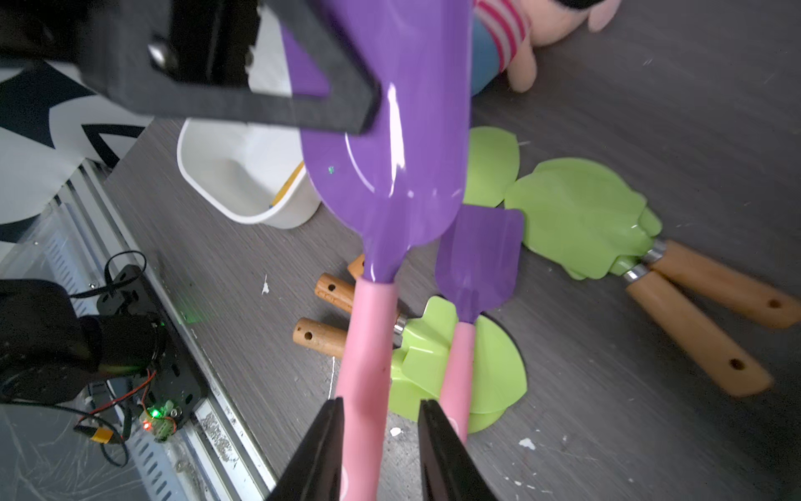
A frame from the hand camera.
Coming at the shovel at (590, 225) from the side opposite the gripper: is that from the right or left in the image?
A) left B) right

B) right

Reading the picture as a north-up map, is the wooden handle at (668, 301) further north than the shovel?
A) yes B) no

B) no

When adding a border on one side to centre the shovel, which side gets the border, right or left?
A) right B) left

A) right

Moving your eyes upward from the bottom of the picture, which do you hit first: the wooden handle or the shovel?
A) the wooden handle B) the shovel

A) the wooden handle

With columns numbered from the right edge, is the column shift that would bring the wooden handle to the centre positive or negative?
A) negative B) positive

B) positive

